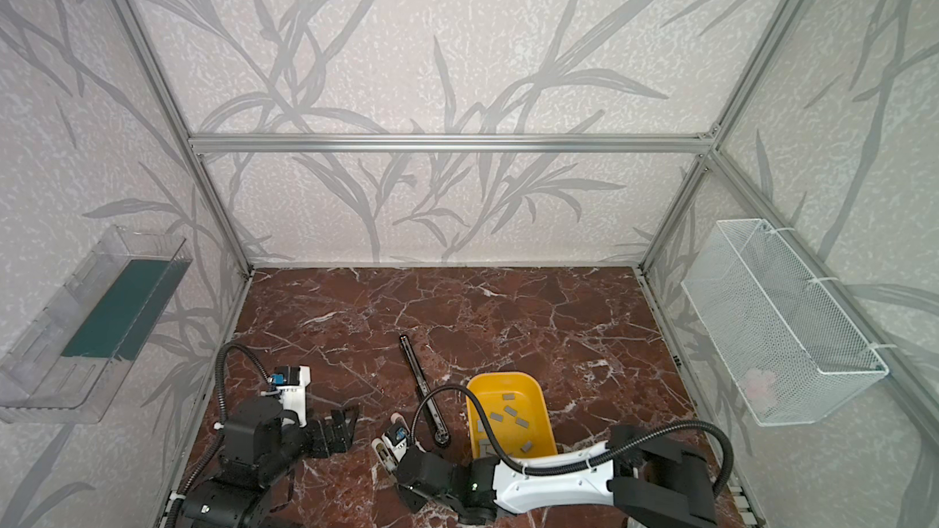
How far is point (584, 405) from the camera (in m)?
0.962
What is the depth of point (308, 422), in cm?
62.8
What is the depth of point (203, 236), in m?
1.070
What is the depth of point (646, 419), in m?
0.939
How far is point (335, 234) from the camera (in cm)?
119.3
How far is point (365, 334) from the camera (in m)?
1.086
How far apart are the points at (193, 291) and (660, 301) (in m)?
1.259
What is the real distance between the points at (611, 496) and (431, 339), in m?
0.647
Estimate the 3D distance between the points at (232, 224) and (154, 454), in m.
0.589
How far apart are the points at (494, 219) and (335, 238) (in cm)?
45.4
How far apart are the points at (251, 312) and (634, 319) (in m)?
1.027
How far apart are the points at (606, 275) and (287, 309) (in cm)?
90.7
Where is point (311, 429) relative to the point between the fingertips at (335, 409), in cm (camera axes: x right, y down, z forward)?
-1.4, 0.4, -10.2
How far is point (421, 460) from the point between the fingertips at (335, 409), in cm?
19.1
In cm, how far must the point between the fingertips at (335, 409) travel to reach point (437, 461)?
20.9
